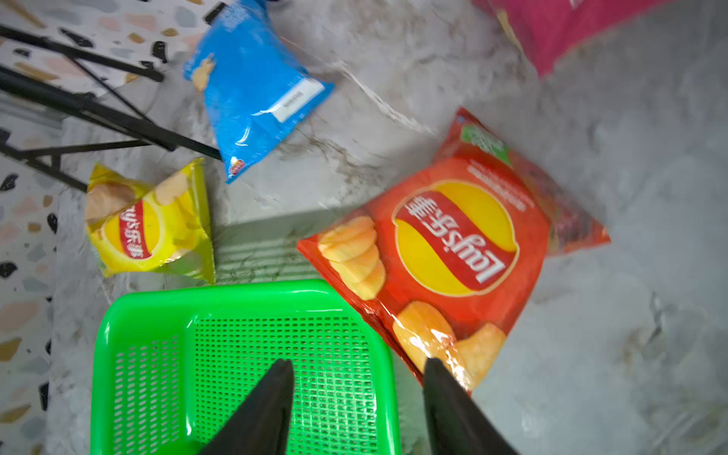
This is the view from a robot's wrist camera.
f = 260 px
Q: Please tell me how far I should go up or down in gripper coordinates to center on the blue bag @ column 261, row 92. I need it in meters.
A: Up 0.085 meters
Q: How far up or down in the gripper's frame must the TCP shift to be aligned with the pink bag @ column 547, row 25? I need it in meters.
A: Up 0.128 meters
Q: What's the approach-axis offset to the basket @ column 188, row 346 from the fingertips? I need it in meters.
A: 0.201 meters
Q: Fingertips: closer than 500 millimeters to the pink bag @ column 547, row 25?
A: Yes
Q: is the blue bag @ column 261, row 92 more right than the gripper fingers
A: No
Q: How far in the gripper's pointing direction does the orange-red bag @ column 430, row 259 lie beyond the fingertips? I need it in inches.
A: 3.4 inches
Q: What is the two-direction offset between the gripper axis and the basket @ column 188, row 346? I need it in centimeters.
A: Left 25.7 centimeters, down 23.3 centimeters
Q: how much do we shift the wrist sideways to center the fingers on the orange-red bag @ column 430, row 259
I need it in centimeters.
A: Right 4.9 centimeters
